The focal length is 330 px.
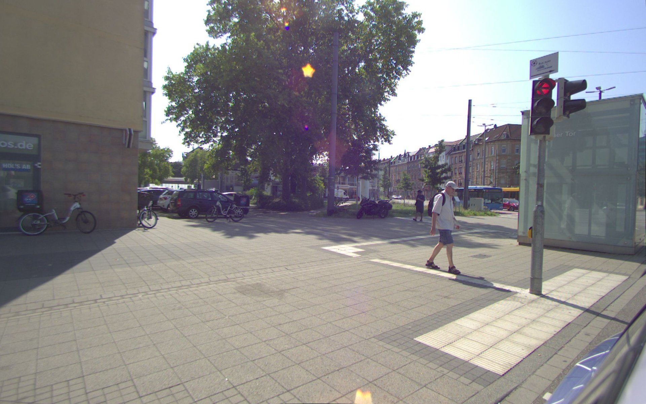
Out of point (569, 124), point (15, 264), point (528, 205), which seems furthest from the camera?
point (528, 205)

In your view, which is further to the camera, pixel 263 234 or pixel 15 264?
pixel 263 234

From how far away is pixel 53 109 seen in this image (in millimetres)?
9958

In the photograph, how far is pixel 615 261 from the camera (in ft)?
25.2

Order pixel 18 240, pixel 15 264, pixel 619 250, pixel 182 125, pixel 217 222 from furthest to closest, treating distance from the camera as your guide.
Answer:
pixel 182 125, pixel 217 222, pixel 619 250, pixel 18 240, pixel 15 264

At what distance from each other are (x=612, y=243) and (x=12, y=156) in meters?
17.0

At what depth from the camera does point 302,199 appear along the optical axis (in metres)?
29.0

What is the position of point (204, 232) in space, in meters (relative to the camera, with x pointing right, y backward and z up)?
(-3.78, -11.01, -1.07)

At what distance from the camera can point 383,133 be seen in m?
34.1

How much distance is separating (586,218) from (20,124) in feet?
54.1

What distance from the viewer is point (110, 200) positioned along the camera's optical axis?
11.1m

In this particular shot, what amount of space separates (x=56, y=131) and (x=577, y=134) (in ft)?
51.1

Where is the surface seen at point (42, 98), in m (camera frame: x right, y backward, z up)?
(-8.10, -9.81, 2.83)

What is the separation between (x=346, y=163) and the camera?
21.7 metres

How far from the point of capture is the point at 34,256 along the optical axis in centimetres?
698

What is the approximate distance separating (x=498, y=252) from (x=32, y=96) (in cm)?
1378

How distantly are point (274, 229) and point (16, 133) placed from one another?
8036mm

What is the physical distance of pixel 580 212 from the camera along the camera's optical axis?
976cm

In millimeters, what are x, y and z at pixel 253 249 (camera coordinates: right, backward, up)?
(-1625, -8316, -1244)

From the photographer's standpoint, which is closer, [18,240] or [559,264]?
[559,264]

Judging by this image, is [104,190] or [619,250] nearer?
[619,250]

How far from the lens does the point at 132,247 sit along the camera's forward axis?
807cm

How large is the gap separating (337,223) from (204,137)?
22787 mm
